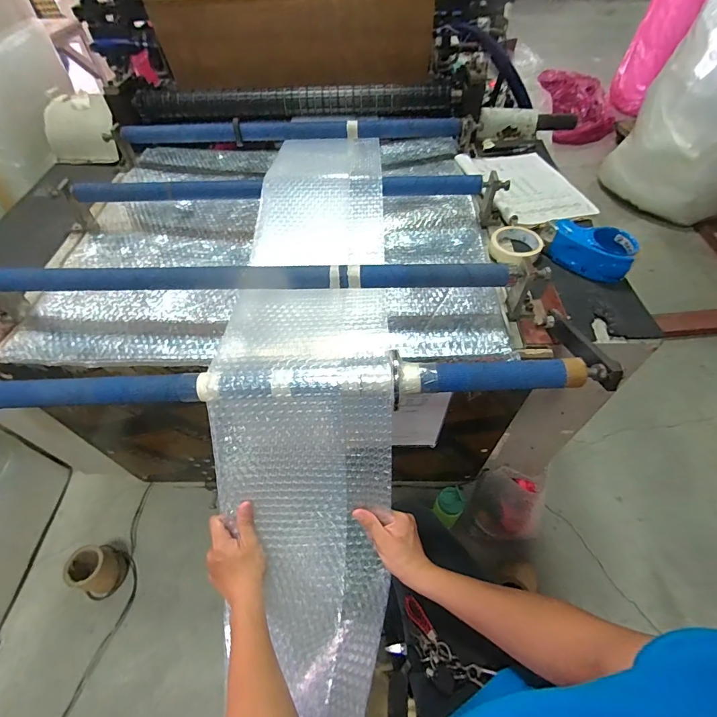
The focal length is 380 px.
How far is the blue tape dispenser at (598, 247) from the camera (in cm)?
71.1
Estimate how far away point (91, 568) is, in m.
1.011
